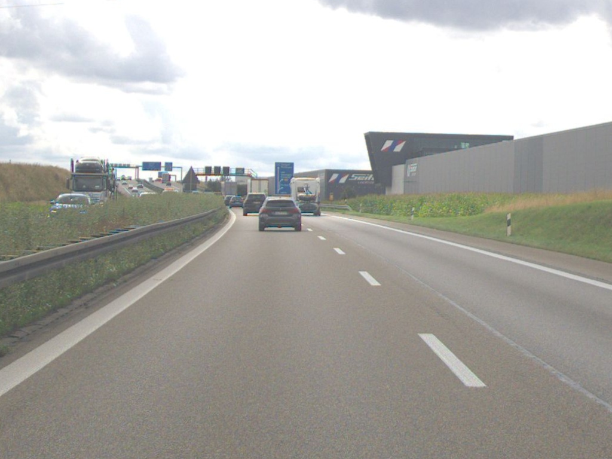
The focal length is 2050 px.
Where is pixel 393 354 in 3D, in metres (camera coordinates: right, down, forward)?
(0.82, 1.17, 19.31)

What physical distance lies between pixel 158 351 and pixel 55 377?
2.61 metres

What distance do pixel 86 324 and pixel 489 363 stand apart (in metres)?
6.71

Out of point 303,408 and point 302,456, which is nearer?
point 302,456

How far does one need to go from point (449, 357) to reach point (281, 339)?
111 inches

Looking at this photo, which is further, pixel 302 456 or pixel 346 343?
pixel 346 343

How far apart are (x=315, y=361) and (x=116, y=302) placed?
33.3 ft

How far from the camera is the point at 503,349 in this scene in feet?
65.2

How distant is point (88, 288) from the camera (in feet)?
94.2

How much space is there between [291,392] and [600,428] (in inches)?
120

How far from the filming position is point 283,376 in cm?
1703

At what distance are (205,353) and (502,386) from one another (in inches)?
157

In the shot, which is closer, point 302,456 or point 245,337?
point 302,456

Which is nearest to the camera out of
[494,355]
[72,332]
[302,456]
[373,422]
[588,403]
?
[302,456]

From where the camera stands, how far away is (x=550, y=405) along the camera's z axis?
48.9 ft

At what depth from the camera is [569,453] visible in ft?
39.3

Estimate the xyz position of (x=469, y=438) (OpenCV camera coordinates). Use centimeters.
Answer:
(102, 130, 1280)

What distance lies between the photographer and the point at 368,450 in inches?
477

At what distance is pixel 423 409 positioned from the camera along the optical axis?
14.5 metres

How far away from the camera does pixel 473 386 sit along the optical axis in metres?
16.3

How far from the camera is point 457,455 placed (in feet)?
39.3

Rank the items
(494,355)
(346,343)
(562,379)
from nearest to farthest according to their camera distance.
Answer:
1. (562,379)
2. (494,355)
3. (346,343)

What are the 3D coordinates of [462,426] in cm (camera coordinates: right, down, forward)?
(102, 128, 1338)
